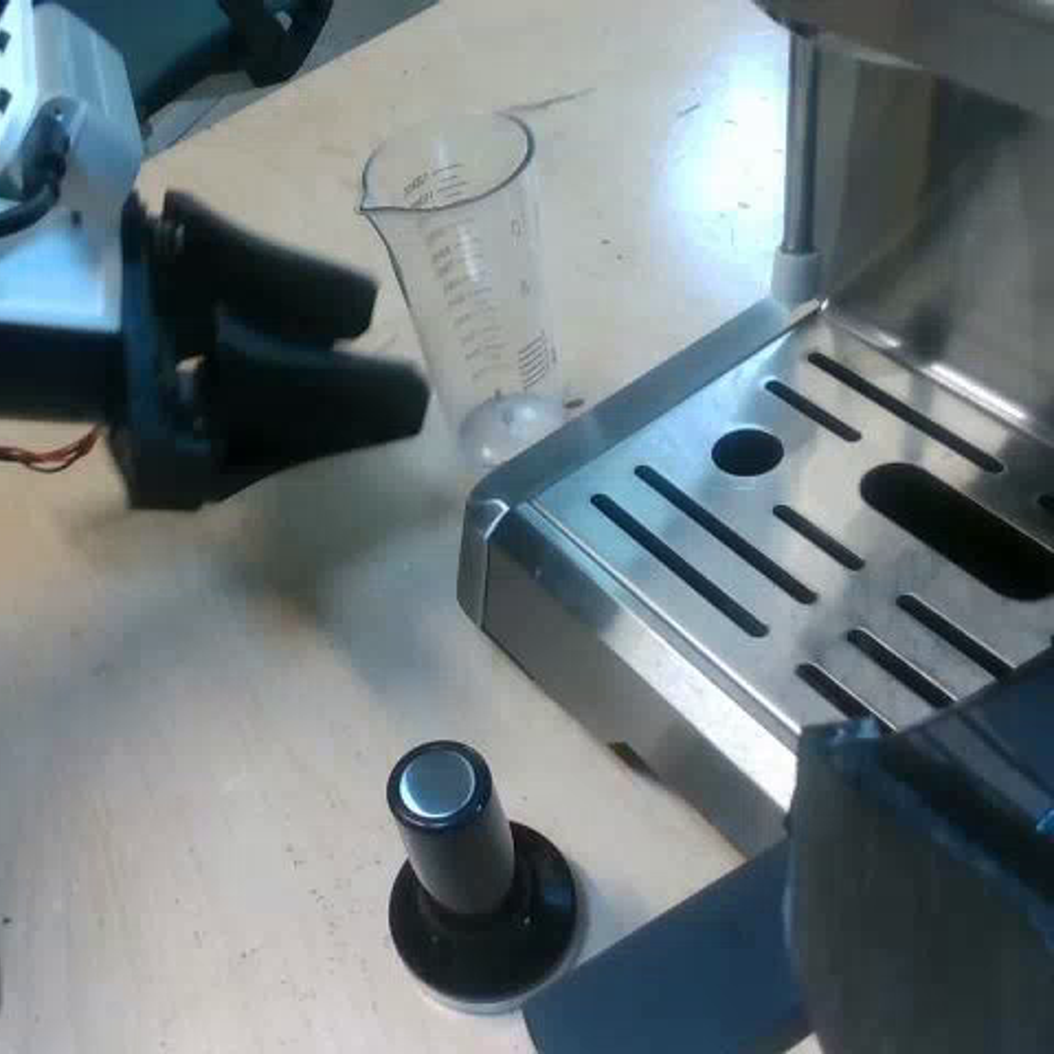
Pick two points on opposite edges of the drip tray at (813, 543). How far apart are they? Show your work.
Physical span ≈ 13.6 cm
Edges: (566, 703), (985, 411)
Span in pixels = √((985 - 566)² + (703 - 411)²) = 511 px
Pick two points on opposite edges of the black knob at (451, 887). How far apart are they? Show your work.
Physical span ≈ 4.5 cm
Edges: (393, 935), (526, 827)
Span in pixels = √((526 - 393)² + (935 - 827)²) = 171 px
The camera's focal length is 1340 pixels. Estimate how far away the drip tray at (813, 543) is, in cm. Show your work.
Distance = focal length × physical span / span in pixels = 1340 × 13.6 / 511 = 35.7 cm
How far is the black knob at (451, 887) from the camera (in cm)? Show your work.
Distance = focal length × physical span / span in pixels = 1340 × 4.5 / 171 = 35.3 cm
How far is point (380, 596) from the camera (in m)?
0.443
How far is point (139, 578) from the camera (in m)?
0.475
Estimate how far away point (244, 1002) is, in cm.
35.9
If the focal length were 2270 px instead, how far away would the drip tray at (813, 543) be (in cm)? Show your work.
Distance = focal length × physical span / span in pixels = 2270 × 13.6 / 511 = 60.4 cm
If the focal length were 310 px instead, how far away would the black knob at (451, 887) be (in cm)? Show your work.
Distance = focal length × physical span / span in pixels = 310 × 4.5 / 171 = 8.2 cm
